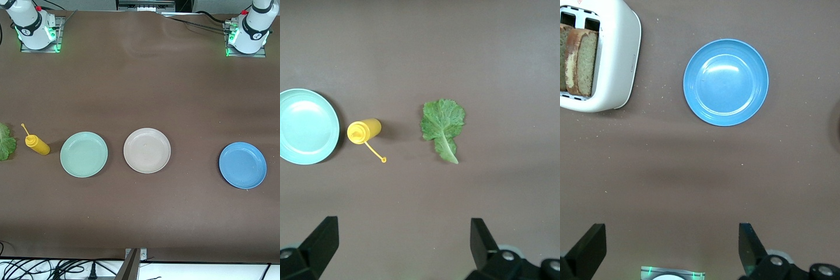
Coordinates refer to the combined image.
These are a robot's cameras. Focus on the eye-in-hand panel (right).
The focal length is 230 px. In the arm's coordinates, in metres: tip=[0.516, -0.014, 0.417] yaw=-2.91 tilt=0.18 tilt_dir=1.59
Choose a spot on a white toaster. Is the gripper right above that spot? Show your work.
White toaster: at (618, 55)
Spot straight below the gripper: (689, 123)
Error right in the picture: about -0.122 m
Error up in the picture: about 0.151 m
Picture right, in the arm's axes = (cos(yaw), sin(yaw)) = (cos(-2.91), sin(-2.91)) = (-0.973, -0.230)
Picture up, in the arm's axes = (-sin(yaw), cos(yaw)) = (0.230, -0.973)
Move = error right * picture right + error up * picture up = -0.122 * (-0.973, -0.230) + 0.151 * (0.230, -0.973) = (0.153, -0.119) m
Goal = tip + move = (0.516, -0.014) + (0.153, -0.119) = (0.669, -0.133) m
Distance to move = sqrt(0.153^2 + (-0.119)^2) = 0.194 m
Lined up (within 0.02 m)? 0.194 >= 0.02, so no
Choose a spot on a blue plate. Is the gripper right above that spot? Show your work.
Blue plate: at (726, 82)
Spot straight below the gripper: (689, 123)
Error right in the picture: about 0.091 m
Error up in the picture: about 0.100 m
Picture right, in the arm's axes = (cos(yaw), sin(yaw)) = (cos(-2.91), sin(-2.91)) = (-0.973, -0.230)
Picture up, in the arm's axes = (-sin(yaw), cos(yaw)) = (0.230, -0.973)
Move = error right * picture right + error up * picture up = 0.091 * (-0.973, -0.230) + 0.100 * (0.230, -0.973) = (-0.066, -0.118) m
Goal = tip + move = (0.516, -0.014) + (-0.066, -0.118) = (0.450, -0.132) m
Distance to move = sqrt((-0.066)^2 + (-0.118)^2) = 0.135 m
Lined up (within 0.02 m)? 0.135 >= 0.02, so no
